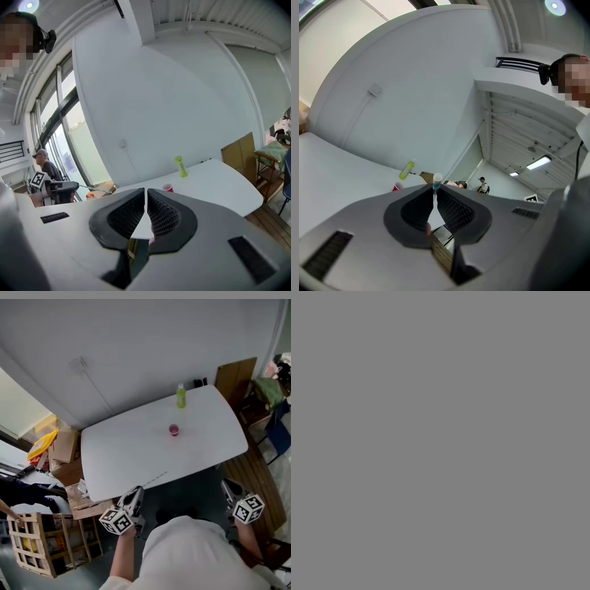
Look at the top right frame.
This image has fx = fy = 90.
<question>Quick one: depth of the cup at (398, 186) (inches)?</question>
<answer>18.1 inches.</answer>
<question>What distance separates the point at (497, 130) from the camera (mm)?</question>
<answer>Close to 2436 millimetres.</answer>
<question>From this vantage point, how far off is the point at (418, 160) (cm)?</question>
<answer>107.2 centimetres, roughly.</answer>
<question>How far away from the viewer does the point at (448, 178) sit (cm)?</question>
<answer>Around 276.0 centimetres.</answer>
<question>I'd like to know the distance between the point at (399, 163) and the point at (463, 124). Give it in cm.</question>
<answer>116.9 centimetres</answer>
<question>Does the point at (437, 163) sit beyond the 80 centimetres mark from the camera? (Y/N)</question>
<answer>Y.</answer>
